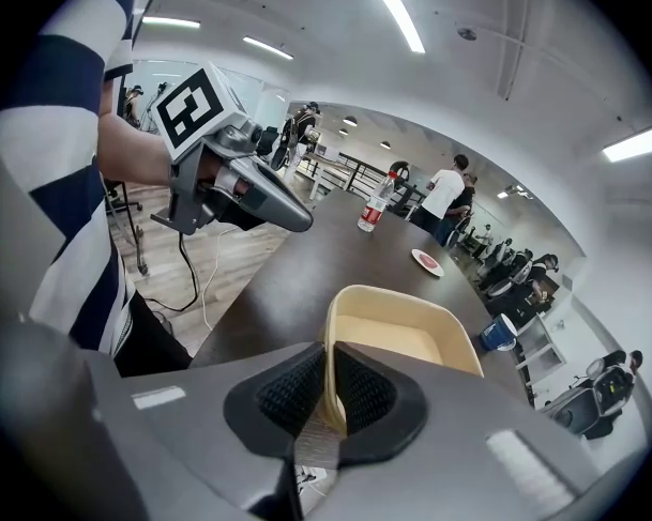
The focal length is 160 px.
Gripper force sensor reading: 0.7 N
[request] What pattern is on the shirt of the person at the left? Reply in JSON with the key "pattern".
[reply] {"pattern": "wide dark blue and white stripes"}
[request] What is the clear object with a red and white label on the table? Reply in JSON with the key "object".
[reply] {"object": "plastic bottle"}
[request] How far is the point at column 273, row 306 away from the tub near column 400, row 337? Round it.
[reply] 18 cm
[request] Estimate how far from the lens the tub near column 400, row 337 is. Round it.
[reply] 16 cm
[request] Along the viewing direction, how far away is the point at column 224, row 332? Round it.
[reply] 17 cm
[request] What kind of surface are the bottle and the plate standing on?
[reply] They are standing on a dark brown tabletop.
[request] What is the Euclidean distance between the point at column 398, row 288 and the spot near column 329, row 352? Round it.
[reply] 33 cm
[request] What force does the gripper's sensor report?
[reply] 0.7 N
